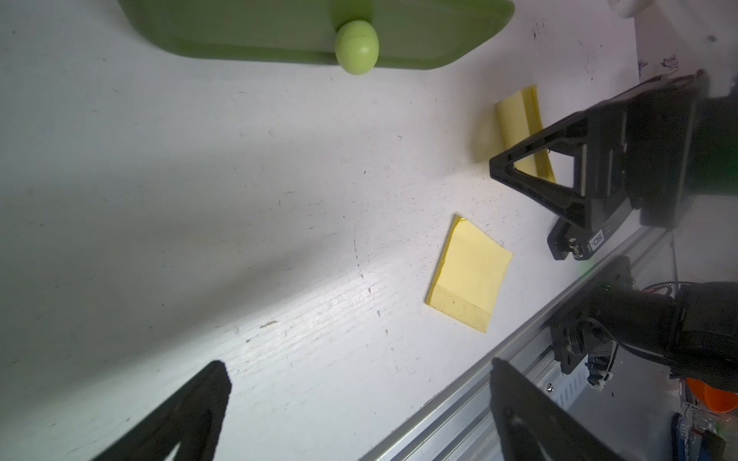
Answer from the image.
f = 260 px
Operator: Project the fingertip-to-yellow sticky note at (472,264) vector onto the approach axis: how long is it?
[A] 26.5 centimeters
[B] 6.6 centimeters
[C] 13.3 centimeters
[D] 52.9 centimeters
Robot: C
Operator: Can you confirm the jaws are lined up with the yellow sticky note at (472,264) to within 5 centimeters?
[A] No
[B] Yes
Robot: A
